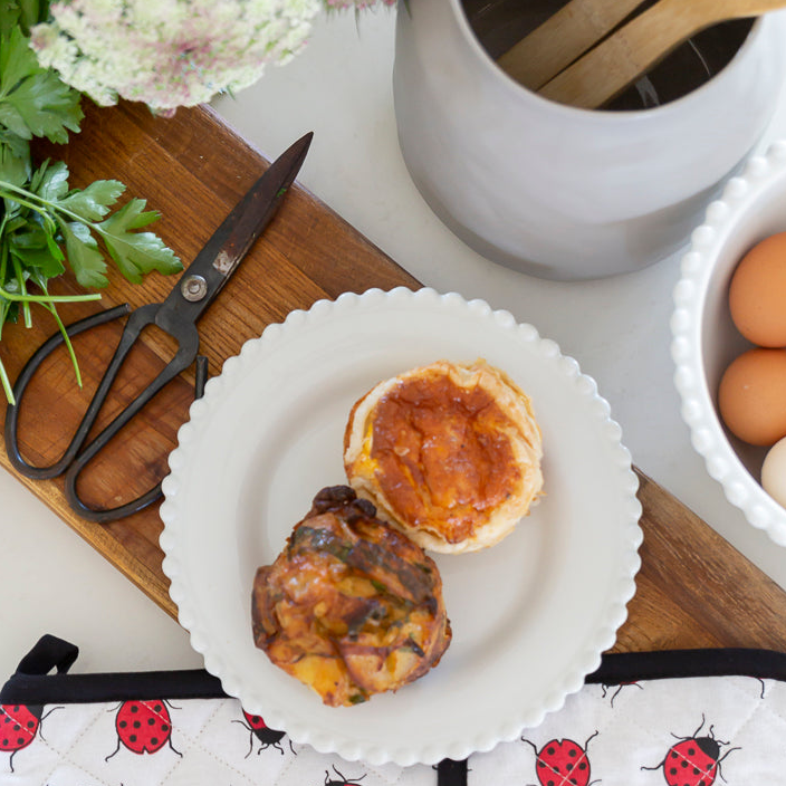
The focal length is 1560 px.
[request] Edge to edge, how wide is the white scalloped plate @ <486, 591>? Tell me briefly.
[reply] 19.9cm or so.
[request] Hey, how wide's the egg muffin @ <350, 603>? Tell me briefly.
[reply] The egg muffin @ <350, 603>: about 7.9cm.
[request] What is the longest measurement of the vintage scissors? Answer in a sentence.
[reply] I'd say 18.3cm.
